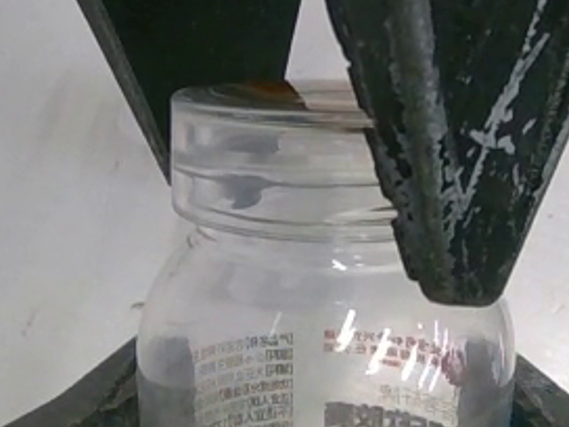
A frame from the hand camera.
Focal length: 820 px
Work out how far point column 287, row 377 is from the camera's viewpoint. Give it in cm. 9.0 cm
distance from camera to point column 107, row 283? Give it in cm. 27.4 cm
From this vantage point, how far off is point column 536, row 237? Give it in cm. 28.4 cm
